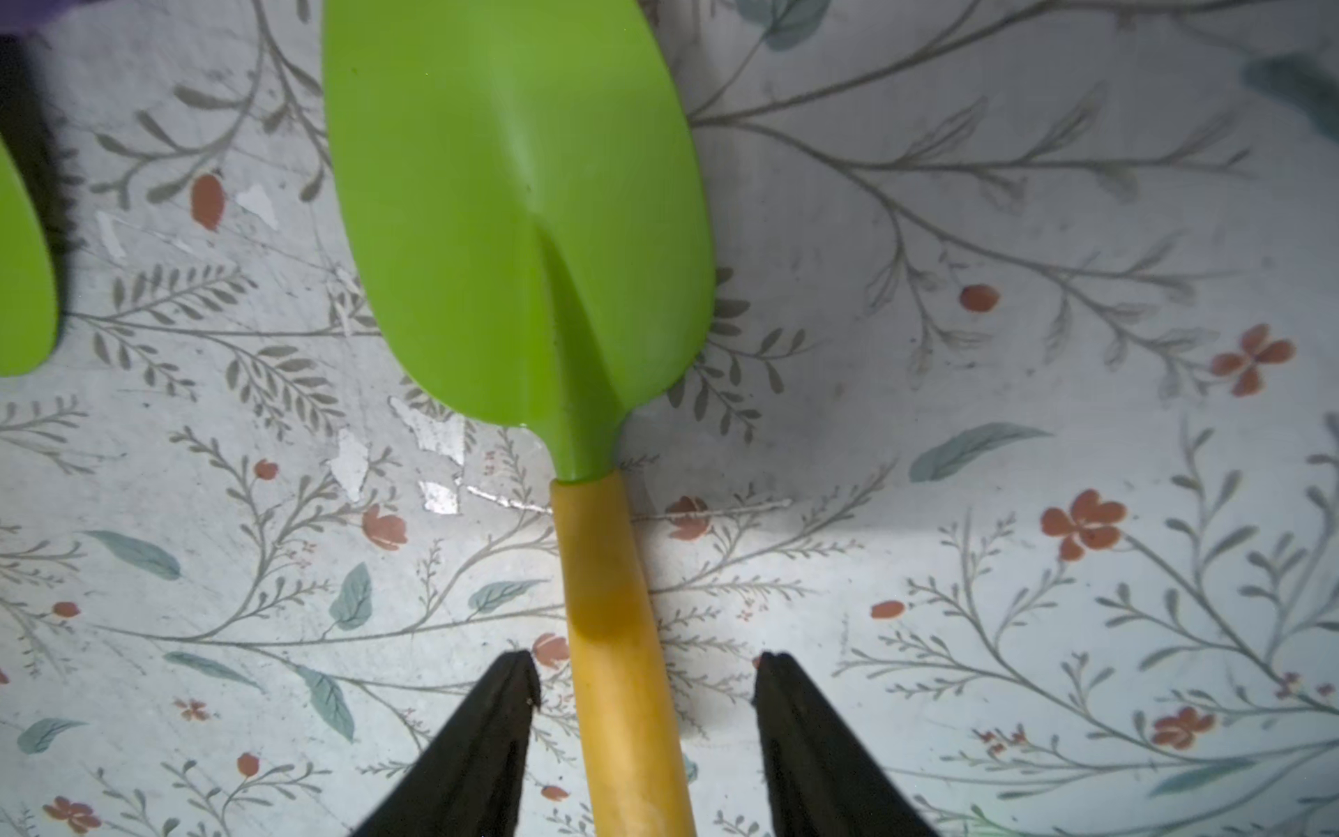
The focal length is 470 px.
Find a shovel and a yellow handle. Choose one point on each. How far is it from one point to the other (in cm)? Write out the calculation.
Shovel: pixel (523, 201), depth ≈ 9.4 cm
Yellow handle: pixel (625, 707), depth ≈ 11.2 cm
Gap across the image ≈ 10.7 cm
Depth gap = 11.2 - 9.4 = 1.8 cm
Distance = sqrt(gap across the image^2 + depth gap^2) = sqrt(10.7^2 + 1.8^2) = 10.9 cm
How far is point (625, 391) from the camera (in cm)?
10.9
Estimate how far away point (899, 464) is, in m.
0.116
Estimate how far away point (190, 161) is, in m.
0.100
